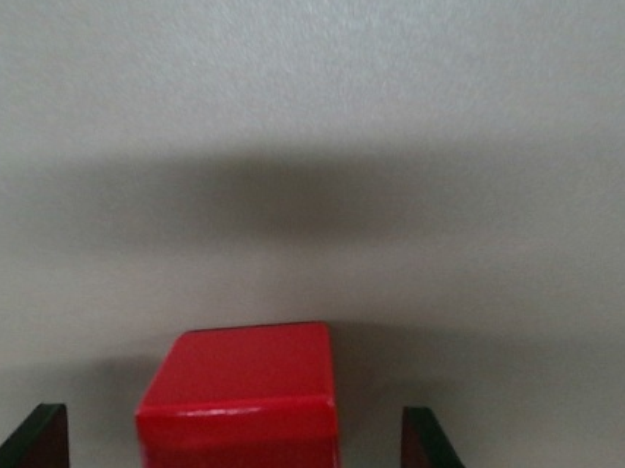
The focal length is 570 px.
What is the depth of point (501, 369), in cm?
18.0
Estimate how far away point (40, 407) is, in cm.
14.6
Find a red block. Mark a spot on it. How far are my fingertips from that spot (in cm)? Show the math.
Where the fingertips would meet: pixel (236, 419), depth ≈ 16.4 cm
Red block: pixel (236, 411), depth ≈ 13.6 cm
Ahead = object depth − fingertip depth = 13.6 − 16.4 = -2.8 cm
Right of the fingertips ≈ 0.2 cm
Down from the fingertips ≈ -1.3 cm
Distance = √(ahead² + right² + down²) = √((-2.8)² + 0.2² + (-1.3)²) = 3.1 cm
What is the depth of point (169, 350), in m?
0.18
